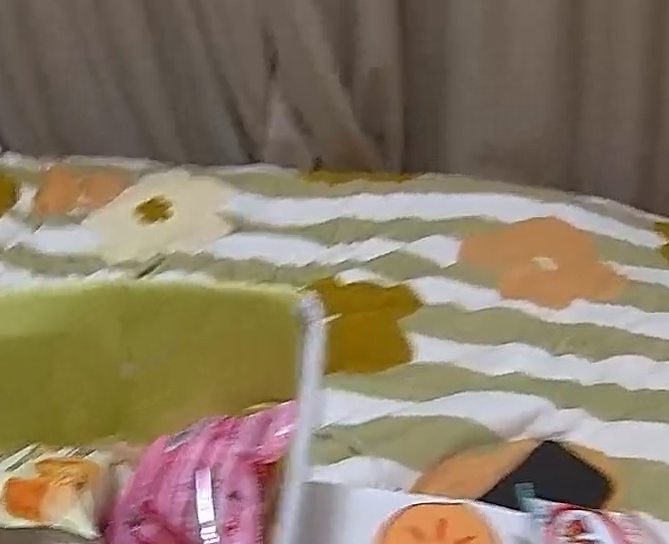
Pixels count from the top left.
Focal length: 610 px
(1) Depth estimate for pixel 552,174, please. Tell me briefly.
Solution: Looking through the camera, pixel 552,174 is about 137.7 cm away.
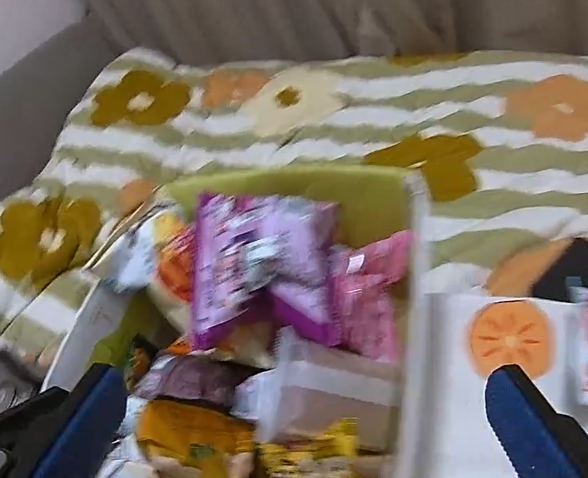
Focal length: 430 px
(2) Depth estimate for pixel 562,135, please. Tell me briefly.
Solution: Looking through the camera, pixel 562,135 is about 77.2 cm away.
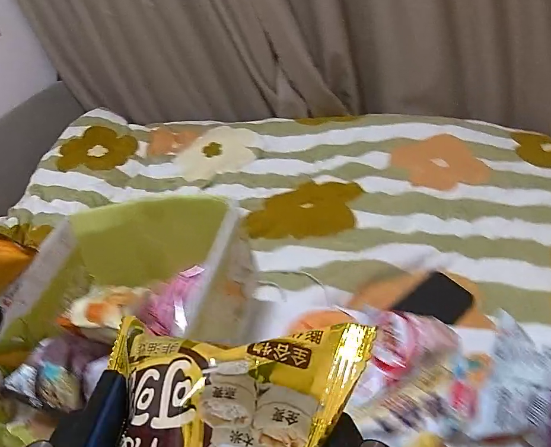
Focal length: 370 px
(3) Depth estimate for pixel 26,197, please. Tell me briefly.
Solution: Looking through the camera, pixel 26,197 is about 109.2 cm away.
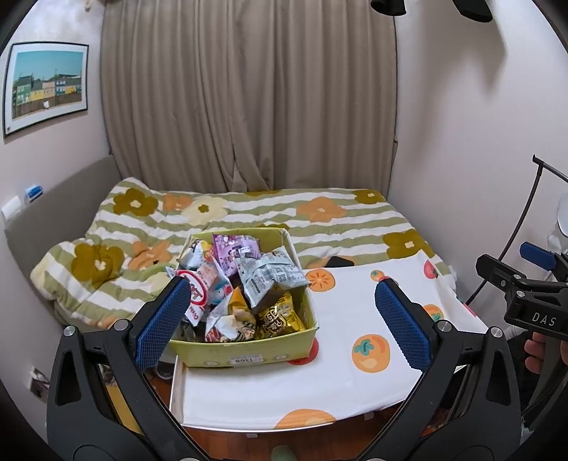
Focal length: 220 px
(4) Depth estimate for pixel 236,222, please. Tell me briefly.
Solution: Looking through the camera, pixel 236,222 is about 129.1 cm away.
